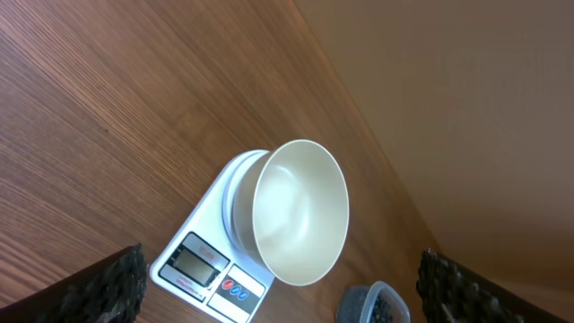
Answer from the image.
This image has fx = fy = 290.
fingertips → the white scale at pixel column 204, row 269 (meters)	0.270
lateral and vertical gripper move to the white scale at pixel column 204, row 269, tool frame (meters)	0.095 left and 0.184 down
